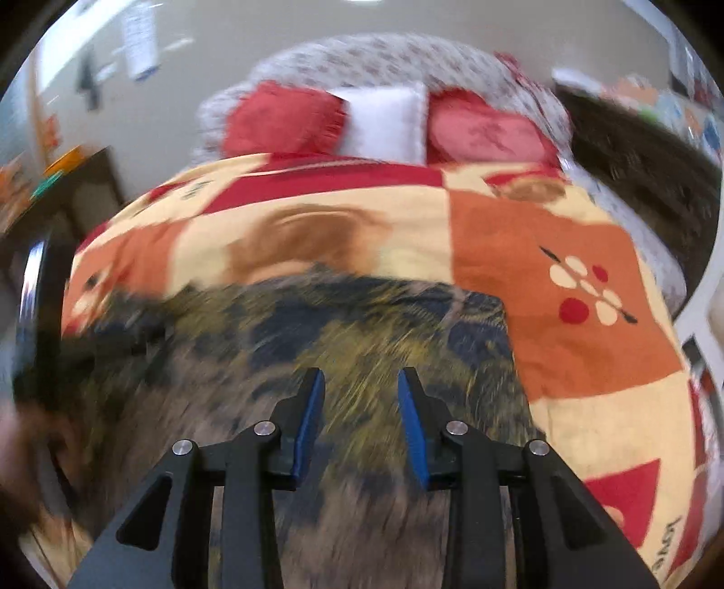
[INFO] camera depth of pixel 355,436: 15 centimeters.
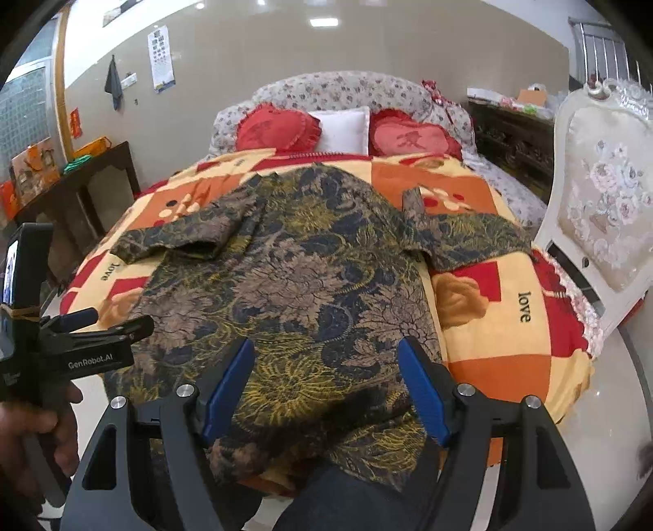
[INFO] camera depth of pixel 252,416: 18 centimeters.
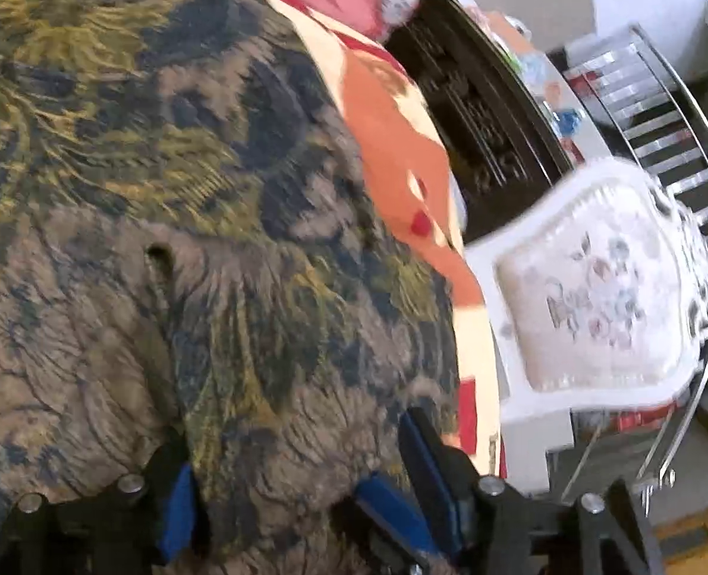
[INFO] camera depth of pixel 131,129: 11 centimeters.
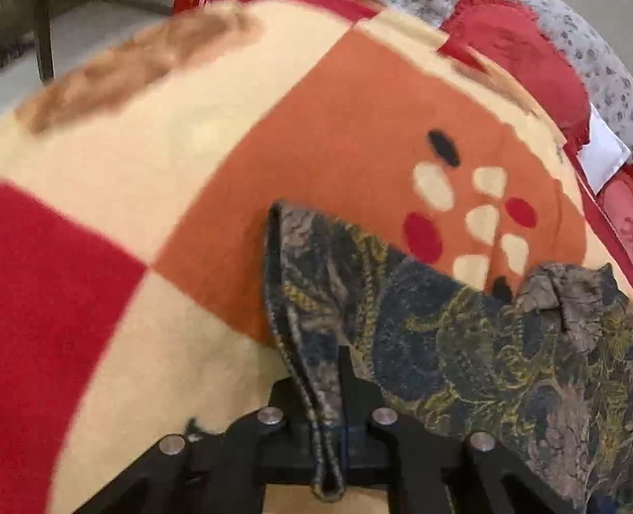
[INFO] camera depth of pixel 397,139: 20 centimeters.
